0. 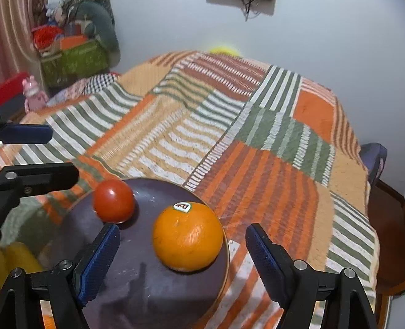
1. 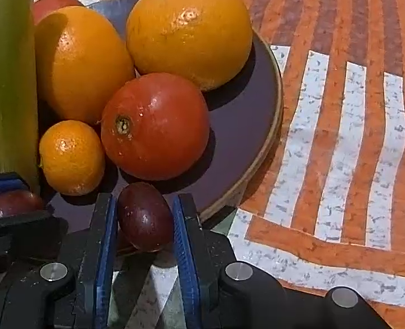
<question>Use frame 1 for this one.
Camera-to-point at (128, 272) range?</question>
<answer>Approximately 5.4 inches.</answer>
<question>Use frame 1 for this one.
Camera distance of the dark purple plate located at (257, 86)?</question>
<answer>Approximately 6.8 inches.</answer>
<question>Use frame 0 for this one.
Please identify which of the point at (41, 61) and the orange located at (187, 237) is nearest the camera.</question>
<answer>The orange located at (187, 237).</answer>
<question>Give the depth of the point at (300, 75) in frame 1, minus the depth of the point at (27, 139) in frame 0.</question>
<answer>2.6 inches.</answer>
